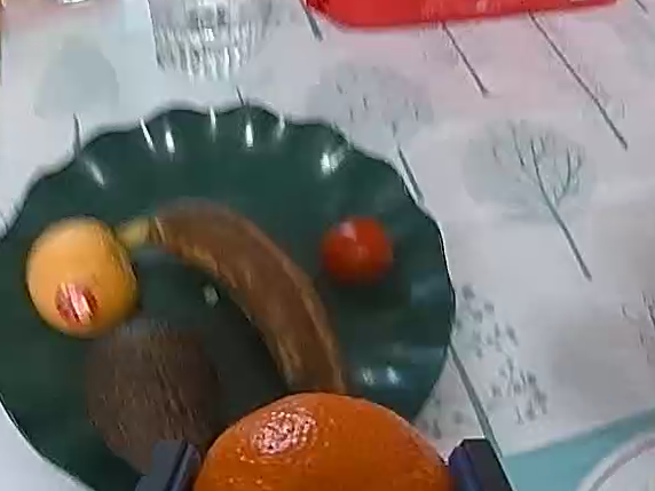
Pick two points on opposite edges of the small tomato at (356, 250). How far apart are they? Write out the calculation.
Real span ≈ 3.7 cm
Endpoints: (321, 250), (393, 250)
Apparent span = 393 − 321 = 72 px
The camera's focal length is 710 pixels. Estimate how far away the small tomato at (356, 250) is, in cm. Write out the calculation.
Depth = focal length × real span / apparent span = 710 × 3.7 / 72 = 36.5 cm
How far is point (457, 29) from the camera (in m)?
0.51
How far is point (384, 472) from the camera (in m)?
0.10
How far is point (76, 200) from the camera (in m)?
0.38
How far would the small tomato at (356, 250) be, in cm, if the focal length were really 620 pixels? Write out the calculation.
Depth = focal length × real span / apparent span = 620 × 3.7 / 72 = 31.9 cm
